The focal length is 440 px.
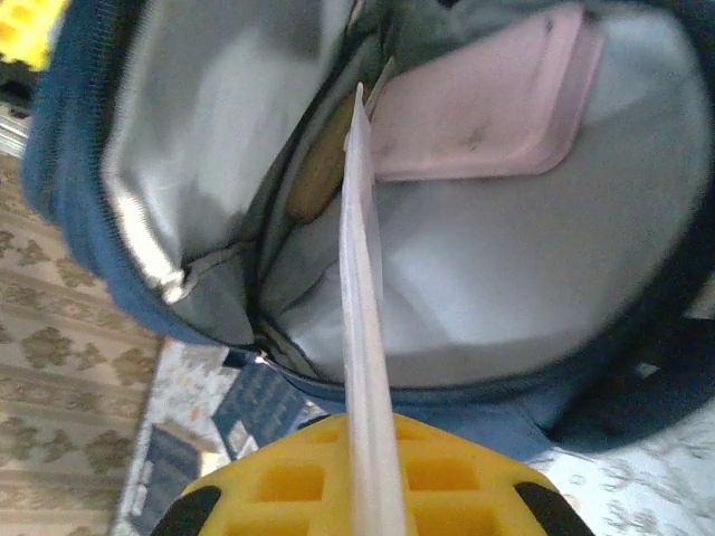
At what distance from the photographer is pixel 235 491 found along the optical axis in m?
0.062

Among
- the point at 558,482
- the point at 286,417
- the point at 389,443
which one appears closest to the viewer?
the point at 389,443

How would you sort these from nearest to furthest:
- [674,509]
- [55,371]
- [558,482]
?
1. [674,509]
2. [558,482]
3. [55,371]

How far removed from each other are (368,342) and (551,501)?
0.115 ft

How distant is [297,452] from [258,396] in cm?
42.5

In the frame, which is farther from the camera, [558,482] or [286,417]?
[286,417]

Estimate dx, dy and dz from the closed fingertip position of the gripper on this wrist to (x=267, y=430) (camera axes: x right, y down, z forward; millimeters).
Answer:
(-96, 130, 349)

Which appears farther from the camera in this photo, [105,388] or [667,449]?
[105,388]

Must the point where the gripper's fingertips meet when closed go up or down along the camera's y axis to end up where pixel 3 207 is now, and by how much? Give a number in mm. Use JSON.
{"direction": "up", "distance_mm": 135}

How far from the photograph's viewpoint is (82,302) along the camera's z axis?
2.466ft

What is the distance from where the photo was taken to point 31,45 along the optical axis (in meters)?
0.199

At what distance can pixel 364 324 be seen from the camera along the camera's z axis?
0.077 meters

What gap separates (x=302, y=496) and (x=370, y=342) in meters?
0.027

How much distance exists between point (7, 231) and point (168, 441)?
44.7cm

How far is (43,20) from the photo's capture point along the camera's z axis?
19.3cm

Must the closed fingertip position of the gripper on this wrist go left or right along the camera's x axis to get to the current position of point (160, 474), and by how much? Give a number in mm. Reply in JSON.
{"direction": "left", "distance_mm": 265}

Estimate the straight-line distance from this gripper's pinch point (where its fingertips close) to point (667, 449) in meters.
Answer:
0.203

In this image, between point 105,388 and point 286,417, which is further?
point 105,388

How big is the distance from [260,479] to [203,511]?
1.0 cm

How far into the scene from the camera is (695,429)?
211 mm

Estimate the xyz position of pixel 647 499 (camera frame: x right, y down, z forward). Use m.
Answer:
(0.143, 0.115, 0.215)

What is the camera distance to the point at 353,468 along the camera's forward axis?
66 mm

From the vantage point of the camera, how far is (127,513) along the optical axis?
23.82 inches

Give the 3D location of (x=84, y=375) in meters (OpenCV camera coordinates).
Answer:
(-0.463, 0.181, 0.723)

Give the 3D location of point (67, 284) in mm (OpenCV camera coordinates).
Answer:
(-504, 28, 742)

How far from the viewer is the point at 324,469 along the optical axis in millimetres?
70

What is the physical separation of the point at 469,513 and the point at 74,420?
825 millimetres
